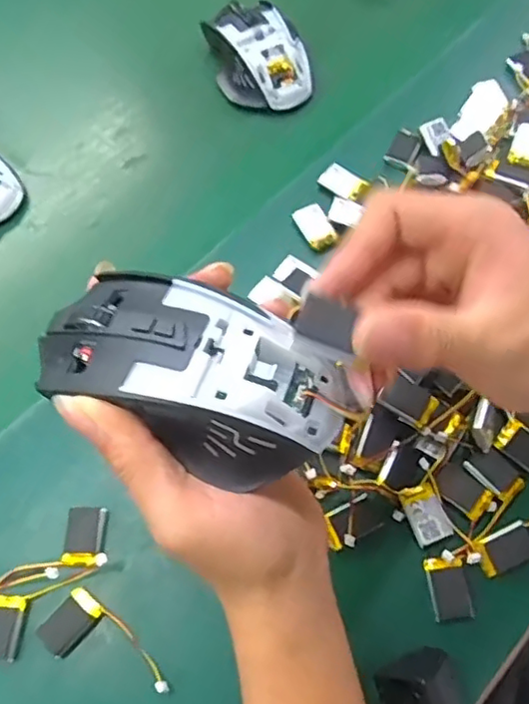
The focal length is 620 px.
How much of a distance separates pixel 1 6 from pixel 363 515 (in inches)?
24.00

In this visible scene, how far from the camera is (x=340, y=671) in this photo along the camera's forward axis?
0.249m

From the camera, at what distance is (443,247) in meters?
0.228

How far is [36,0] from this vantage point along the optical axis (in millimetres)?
648

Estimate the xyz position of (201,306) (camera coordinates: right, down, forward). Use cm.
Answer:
(-2.3, -1.6, 23.5)

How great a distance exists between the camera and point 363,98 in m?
0.715

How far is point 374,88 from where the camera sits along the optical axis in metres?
0.700

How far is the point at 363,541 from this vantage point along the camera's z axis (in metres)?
0.341

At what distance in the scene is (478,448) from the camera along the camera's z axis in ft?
1.160

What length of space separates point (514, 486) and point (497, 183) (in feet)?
0.681

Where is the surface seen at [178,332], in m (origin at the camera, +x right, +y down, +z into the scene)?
(-0.030, -0.006, 0.222)

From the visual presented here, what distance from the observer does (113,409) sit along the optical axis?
21.9 centimetres

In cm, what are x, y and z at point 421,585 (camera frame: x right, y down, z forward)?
(8.7, 12.9, 33.0)

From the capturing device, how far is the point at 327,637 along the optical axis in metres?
0.250

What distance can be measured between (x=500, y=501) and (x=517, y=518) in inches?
0.50

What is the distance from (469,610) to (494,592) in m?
0.018

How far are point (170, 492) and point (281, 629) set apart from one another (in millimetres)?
72

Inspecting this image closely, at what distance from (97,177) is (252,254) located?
150 millimetres
